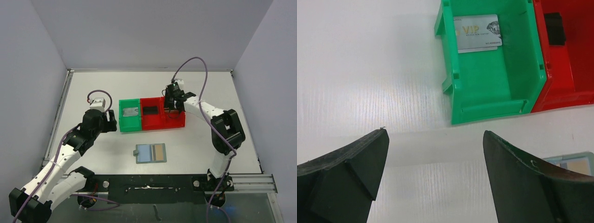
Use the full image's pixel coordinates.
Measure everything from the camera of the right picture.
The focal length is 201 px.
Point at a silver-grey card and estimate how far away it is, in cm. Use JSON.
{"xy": [478, 33], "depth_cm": 31.9}
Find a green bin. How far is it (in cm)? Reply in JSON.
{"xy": [495, 109], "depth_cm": 27.5}
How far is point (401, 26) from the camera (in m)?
0.31
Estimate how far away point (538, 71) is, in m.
0.25
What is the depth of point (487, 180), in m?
0.31
